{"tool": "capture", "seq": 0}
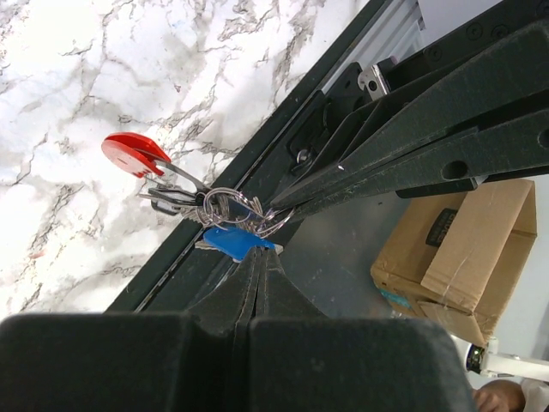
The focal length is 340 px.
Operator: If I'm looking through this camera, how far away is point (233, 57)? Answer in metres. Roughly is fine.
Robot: about 0.41 m
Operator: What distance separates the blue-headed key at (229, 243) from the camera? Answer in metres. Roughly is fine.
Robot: about 0.17 m
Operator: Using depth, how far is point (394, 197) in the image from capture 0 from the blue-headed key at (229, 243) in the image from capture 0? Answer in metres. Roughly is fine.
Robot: about 0.59 m
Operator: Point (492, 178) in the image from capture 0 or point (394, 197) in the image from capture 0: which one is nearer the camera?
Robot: point (492, 178) in the image from capture 0
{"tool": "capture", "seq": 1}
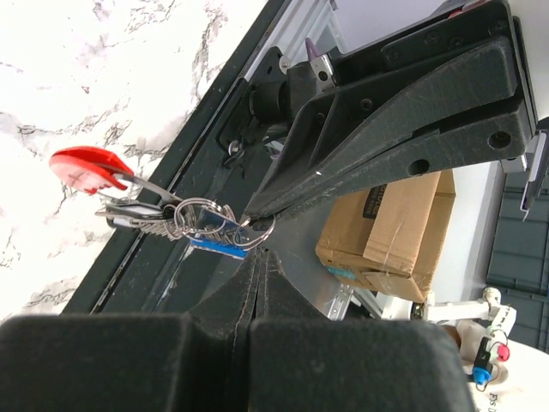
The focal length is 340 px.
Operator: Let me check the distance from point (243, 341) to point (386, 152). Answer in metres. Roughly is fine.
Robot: about 0.12 m
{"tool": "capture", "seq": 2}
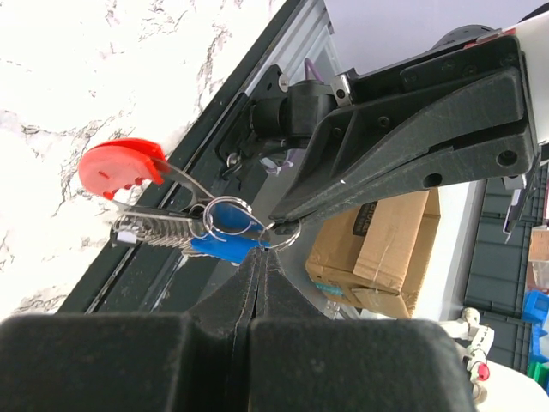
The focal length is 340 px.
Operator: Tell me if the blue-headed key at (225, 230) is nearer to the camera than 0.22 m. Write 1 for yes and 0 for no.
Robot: 1
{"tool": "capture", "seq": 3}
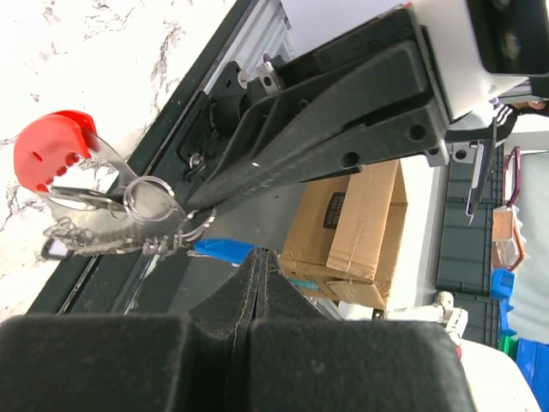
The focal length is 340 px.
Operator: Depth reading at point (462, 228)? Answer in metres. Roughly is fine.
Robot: about 2.22 m
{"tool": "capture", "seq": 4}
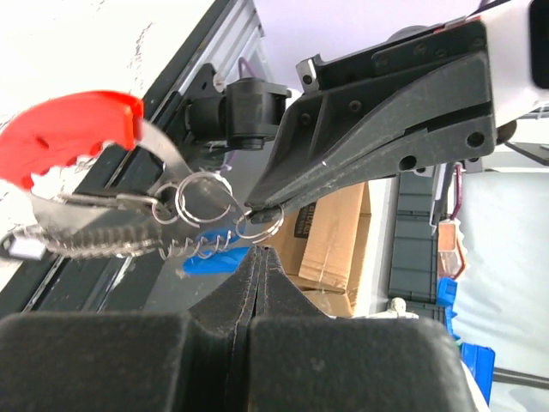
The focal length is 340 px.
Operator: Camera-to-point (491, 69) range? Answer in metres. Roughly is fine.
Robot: about 0.16 m
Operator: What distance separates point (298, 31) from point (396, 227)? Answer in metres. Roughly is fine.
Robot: about 2.01 m
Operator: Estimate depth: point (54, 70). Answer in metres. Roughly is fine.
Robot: about 0.31 m
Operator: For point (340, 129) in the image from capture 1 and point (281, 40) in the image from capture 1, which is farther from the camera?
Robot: point (281, 40) in the image from capture 1
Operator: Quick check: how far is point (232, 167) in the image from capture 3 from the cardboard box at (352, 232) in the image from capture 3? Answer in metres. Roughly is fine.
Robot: about 0.48 m
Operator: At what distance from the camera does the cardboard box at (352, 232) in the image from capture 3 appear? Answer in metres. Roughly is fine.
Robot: about 0.62 m
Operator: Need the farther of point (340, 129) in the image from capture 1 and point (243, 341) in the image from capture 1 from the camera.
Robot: point (340, 129) in the image from capture 1
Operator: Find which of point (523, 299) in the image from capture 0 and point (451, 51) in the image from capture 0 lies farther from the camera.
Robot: point (523, 299) in the image from capture 0
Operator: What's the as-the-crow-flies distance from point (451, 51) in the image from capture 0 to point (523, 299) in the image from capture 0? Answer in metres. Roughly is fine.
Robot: about 1.97 m
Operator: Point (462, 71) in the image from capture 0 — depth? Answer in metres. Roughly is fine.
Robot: about 0.12 m
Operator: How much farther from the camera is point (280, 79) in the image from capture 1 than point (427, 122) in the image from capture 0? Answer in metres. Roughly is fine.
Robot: 0.42 m
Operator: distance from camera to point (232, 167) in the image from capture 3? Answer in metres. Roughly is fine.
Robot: about 0.18 m
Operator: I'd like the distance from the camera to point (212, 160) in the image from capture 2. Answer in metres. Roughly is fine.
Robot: about 0.47 m
